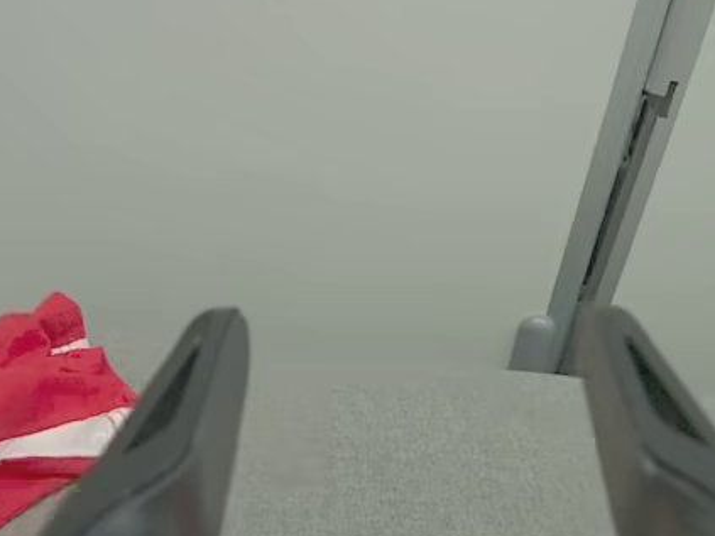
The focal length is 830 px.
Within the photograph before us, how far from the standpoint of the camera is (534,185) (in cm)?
77.2

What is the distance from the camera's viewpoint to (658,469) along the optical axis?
7.5 cm

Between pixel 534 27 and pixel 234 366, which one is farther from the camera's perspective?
pixel 534 27

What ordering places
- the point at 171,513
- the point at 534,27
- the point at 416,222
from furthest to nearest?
the point at 416,222 → the point at 534,27 → the point at 171,513

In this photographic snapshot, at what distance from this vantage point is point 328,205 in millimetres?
782

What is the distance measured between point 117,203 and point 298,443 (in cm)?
44.3

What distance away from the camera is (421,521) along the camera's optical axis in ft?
1.206

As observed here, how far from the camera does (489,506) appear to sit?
0.383 meters

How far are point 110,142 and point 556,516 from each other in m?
0.538

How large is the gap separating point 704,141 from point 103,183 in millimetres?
556

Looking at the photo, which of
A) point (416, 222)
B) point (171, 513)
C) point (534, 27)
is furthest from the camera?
point (416, 222)

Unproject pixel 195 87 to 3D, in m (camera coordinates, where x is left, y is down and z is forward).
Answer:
(0.140, -0.157, 0.732)

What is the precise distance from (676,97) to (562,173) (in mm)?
124

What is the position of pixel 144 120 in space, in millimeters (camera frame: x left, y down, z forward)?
(186, -130, 747)

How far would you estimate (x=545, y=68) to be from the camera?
72.3cm

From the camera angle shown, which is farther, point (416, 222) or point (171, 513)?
point (416, 222)

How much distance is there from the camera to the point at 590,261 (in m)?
0.824

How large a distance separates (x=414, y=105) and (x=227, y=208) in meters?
0.199

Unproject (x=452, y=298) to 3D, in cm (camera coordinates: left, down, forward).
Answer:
(-9.5, 3.0, 82.7)

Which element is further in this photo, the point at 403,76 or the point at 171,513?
the point at 403,76

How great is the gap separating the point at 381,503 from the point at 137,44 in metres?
0.490

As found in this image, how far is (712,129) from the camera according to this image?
74.6cm

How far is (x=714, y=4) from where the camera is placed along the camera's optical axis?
0.696 m
